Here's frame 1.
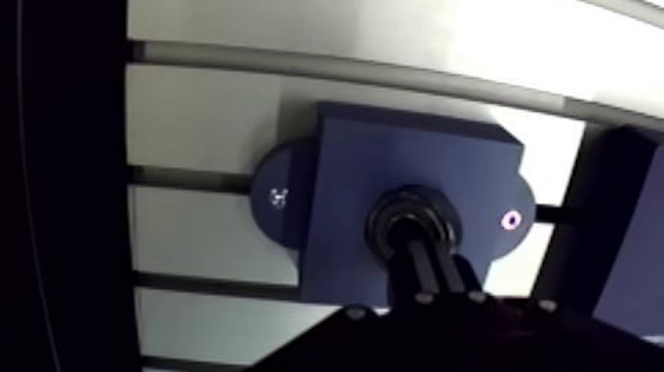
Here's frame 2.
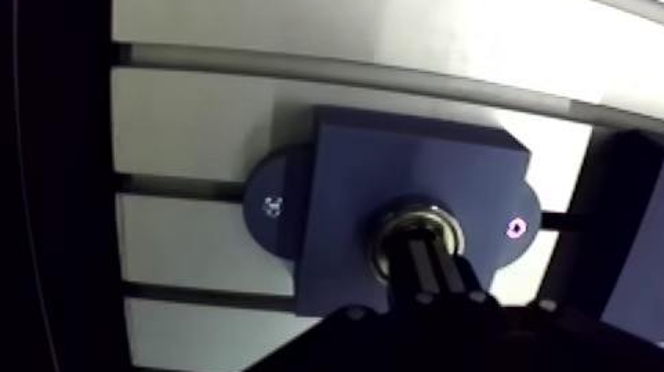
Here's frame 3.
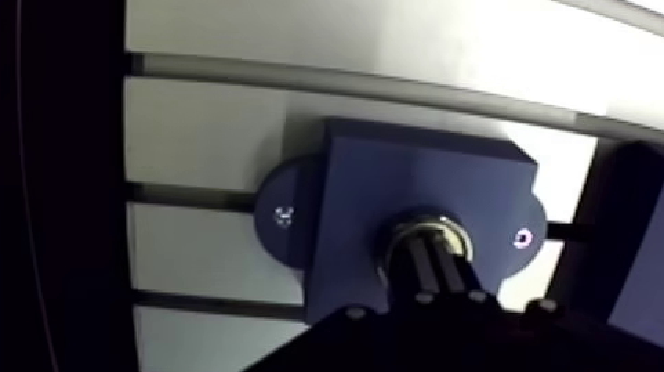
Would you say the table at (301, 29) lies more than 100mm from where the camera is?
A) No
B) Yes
B

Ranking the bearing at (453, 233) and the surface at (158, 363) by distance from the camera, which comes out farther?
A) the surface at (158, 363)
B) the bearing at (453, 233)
A

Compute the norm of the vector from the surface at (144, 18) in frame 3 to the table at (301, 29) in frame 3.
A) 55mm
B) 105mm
A

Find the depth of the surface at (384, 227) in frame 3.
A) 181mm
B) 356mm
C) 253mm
A

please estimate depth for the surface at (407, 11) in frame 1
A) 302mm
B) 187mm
B

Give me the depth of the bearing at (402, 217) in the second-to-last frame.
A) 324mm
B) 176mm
B

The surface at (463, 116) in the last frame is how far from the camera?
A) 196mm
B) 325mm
A

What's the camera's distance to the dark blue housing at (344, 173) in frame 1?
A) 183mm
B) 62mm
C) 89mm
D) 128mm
A

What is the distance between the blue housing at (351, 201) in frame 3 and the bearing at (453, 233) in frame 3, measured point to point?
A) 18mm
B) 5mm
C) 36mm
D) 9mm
C

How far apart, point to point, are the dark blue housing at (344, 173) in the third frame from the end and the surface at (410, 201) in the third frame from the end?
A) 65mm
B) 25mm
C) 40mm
B

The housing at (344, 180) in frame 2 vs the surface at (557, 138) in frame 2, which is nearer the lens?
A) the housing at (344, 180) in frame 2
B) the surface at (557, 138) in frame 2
A

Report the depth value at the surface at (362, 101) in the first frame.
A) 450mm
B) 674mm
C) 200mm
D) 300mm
C

